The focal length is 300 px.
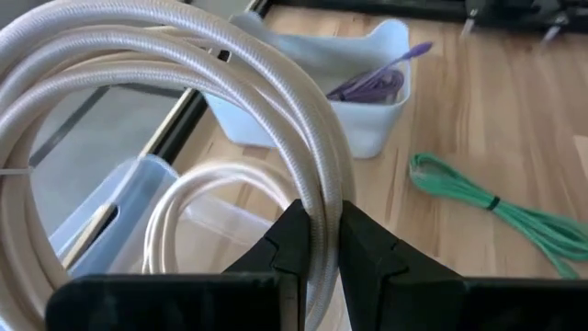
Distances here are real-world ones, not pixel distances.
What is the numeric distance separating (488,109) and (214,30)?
14.09 inches

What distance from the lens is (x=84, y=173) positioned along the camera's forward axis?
1.407m

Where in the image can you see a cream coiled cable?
(275,101)

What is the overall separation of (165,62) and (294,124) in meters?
0.045

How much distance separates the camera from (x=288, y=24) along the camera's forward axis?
472 millimetres

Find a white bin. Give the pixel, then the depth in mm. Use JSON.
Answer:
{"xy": [368, 87], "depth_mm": 307}

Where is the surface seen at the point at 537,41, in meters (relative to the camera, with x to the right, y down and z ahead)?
(0.340, -0.178, 0.415)

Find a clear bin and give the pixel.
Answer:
(129, 216)

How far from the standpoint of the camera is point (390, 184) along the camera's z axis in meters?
0.293

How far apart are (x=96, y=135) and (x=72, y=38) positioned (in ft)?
5.772

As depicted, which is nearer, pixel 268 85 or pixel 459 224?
pixel 268 85

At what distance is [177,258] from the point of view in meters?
0.258

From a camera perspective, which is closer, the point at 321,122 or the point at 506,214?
the point at 321,122

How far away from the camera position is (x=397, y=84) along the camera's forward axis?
0.966ft

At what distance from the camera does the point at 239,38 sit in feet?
0.295

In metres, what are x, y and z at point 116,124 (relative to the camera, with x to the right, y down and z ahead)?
(-0.969, -0.235, 1.591)

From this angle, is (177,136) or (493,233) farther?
(177,136)

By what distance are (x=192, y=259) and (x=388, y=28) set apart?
301mm

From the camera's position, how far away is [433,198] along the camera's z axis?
28.2cm

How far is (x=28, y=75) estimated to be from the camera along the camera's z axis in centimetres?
9.4
